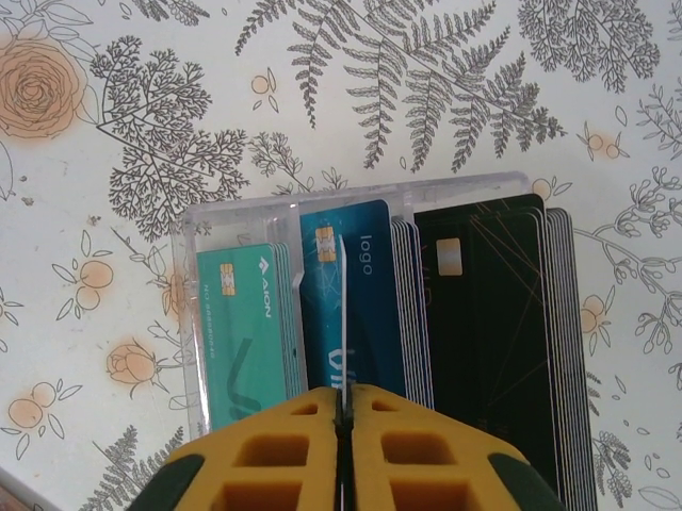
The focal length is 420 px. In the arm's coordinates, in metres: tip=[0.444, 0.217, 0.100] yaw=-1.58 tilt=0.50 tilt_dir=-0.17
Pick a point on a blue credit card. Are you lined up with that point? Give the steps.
Blue credit card: at (363, 224)
Going straight down, the gripper lands at: (333, 367)
Offset right in the picture ≈ 0.009 m
Offset up in the picture ≈ 0.044 m
Picture right, in the arm's axes = (cos(yaw), sin(yaw)) = (cos(-1.58), sin(-1.58)) = (-0.009, -1.000)
Picture up, in the arm's axes = (-sin(yaw), cos(yaw)) = (1.000, -0.009)
Move = offset right × picture right + offset up × picture up = 0.009 × (-0.009, -1.000) + 0.044 × (1.000, -0.009) = (0.044, -0.009) m
Goal = tip + move = (0.444, 0.217) + (0.044, -0.009) = (0.488, 0.208) m
Distance to move = √(0.044² + (-0.009)²) = 0.045 m
Lined up (within 0.02 m)? 0.045 ≥ 0.02, so no
